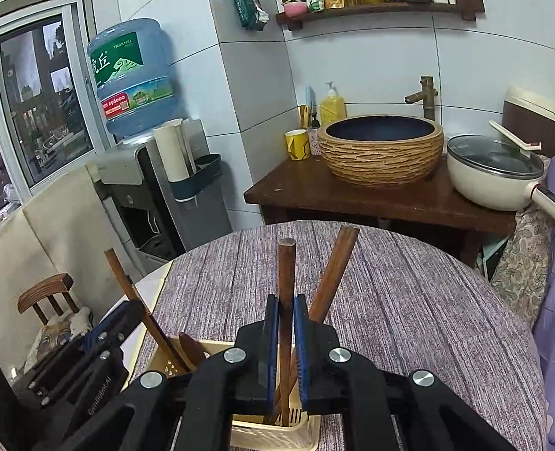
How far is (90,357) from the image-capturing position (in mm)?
115

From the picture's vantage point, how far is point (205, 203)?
3.038 ft

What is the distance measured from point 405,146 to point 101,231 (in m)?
1.053

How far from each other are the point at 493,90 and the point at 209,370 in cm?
108.1

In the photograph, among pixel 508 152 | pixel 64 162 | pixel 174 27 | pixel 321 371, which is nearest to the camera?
pixel 321 371

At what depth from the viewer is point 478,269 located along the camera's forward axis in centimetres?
60.2

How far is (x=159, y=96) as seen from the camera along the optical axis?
719 millimetres

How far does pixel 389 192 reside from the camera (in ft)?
2.195

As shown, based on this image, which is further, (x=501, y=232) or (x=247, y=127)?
(x=247, y=127)

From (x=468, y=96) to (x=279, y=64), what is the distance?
71.2 cm

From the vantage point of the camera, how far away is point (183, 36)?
683 millimetres

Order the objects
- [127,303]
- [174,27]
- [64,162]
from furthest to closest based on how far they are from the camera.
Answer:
[64,162], [174,27], [127,303]

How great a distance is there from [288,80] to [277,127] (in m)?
0.221

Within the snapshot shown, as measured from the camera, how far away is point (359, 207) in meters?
0.660

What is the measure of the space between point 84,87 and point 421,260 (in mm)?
1202

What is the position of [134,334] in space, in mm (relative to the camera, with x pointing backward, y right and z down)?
(-421, -265, 198)

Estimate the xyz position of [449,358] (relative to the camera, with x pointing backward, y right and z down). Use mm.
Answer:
(-275, 229, 176)

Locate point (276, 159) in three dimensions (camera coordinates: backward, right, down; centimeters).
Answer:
(-99.0, -0.3, -24.7)

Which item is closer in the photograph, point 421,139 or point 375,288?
point 375,288

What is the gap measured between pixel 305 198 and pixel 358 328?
17.22 inches

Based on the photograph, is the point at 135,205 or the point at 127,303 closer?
the point at 127,303

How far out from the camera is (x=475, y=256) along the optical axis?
58.4 centimetres

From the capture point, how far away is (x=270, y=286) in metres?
0.469
